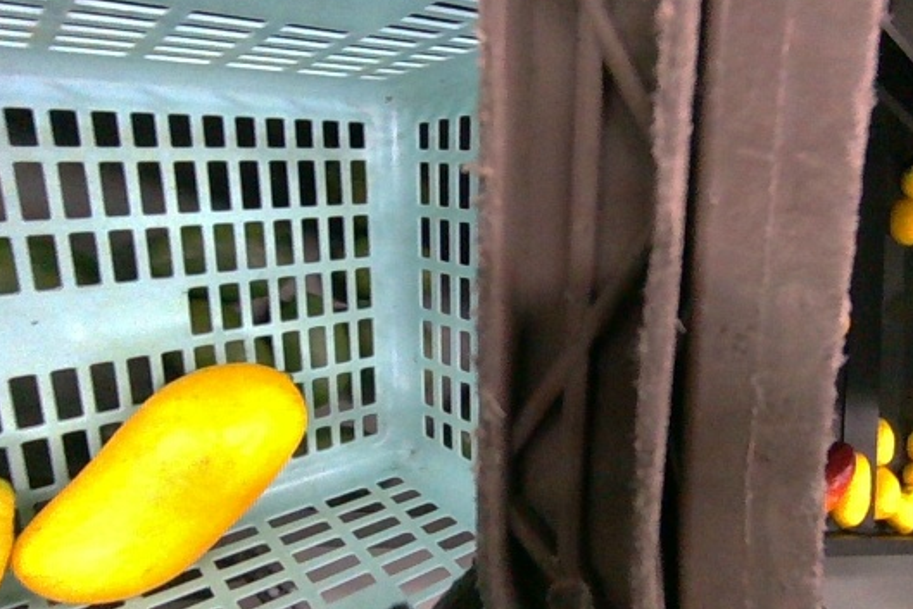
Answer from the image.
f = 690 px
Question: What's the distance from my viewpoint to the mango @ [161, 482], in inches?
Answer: 10.1 in

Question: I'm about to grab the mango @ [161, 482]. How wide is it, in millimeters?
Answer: 57 mm

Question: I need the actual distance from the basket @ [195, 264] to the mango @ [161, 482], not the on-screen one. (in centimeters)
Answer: 9.6 cm

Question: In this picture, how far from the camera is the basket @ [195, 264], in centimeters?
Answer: 29.9 cm

